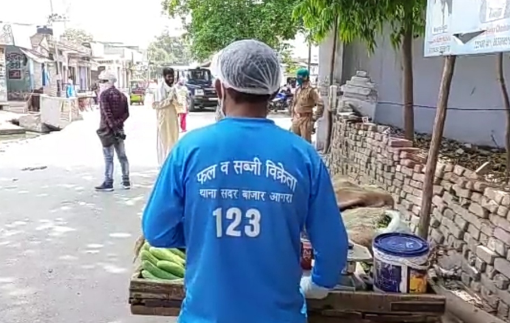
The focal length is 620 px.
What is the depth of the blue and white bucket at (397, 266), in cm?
254.9
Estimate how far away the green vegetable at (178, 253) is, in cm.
299.5
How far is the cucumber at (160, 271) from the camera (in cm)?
282.0
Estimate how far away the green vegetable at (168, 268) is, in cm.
284.4
